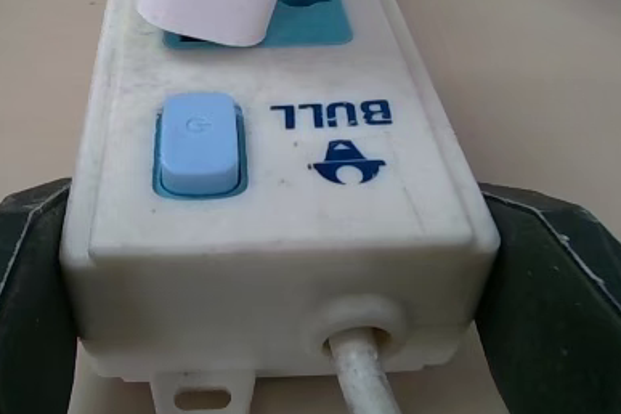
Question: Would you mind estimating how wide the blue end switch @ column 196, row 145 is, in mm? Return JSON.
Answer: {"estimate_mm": 12}

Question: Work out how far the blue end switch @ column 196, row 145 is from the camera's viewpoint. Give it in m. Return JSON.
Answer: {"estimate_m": 0.086}

